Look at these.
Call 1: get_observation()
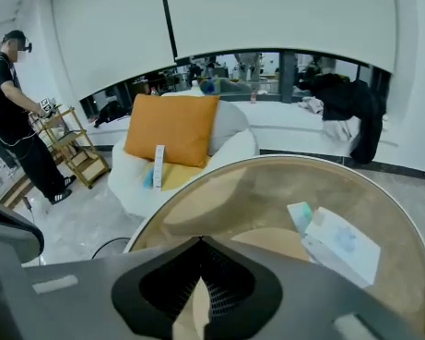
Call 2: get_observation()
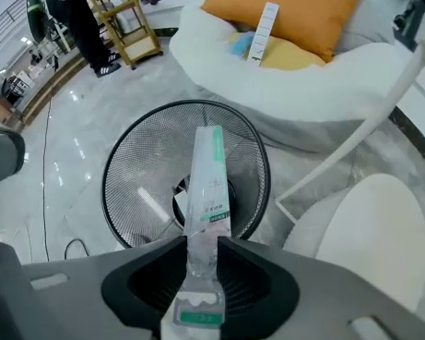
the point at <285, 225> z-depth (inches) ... 14.0
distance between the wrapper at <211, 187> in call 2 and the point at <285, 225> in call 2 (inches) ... 12.9
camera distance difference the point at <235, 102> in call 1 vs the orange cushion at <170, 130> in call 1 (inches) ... 16.2
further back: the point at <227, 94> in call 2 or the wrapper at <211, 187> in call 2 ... point at <227, 94> in call 2
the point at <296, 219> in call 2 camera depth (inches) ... 13.8
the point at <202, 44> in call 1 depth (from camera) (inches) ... 31.1
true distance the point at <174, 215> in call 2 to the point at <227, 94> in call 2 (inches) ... 15.0
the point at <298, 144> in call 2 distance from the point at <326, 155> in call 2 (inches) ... 4.6
